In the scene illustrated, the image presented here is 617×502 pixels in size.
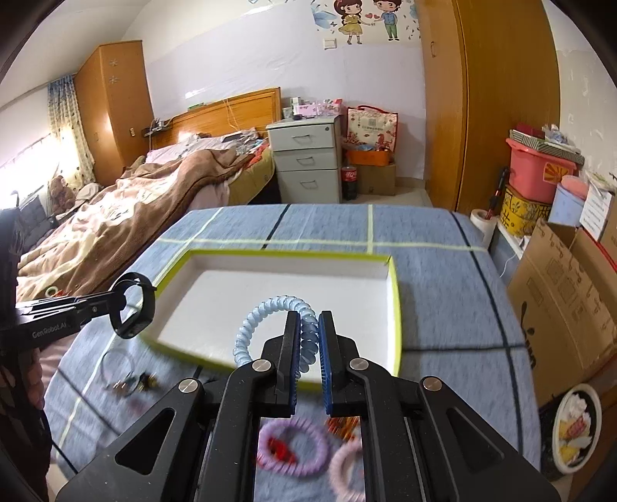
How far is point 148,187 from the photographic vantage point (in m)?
1.069

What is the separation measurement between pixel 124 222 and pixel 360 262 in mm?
892

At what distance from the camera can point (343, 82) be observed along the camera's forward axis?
1.332m

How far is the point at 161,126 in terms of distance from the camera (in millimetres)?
1677

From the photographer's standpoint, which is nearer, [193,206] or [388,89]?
[193,206]

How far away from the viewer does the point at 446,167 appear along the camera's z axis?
3.247 feet

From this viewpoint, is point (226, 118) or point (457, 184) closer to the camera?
point (457, 184)

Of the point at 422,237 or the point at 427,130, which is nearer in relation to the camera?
the point at 422,237

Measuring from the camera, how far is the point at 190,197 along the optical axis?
2.506ft

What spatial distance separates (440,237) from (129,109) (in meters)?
2.634

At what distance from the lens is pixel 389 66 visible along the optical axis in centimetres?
116.9

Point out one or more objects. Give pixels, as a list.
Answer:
- purple hair tie [293,448]
- pale blue spiral hair tie [270,309]
- pink hair tie [343,465]

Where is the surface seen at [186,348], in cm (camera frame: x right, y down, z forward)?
(-13.0, 9.6, 22.1)

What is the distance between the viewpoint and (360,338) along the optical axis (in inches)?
8.43

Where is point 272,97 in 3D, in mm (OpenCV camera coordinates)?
(-251, -1177, 1423)

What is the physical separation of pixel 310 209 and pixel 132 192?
1188 mm

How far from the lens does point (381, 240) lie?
1.094ft

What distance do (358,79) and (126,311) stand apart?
1798 mm
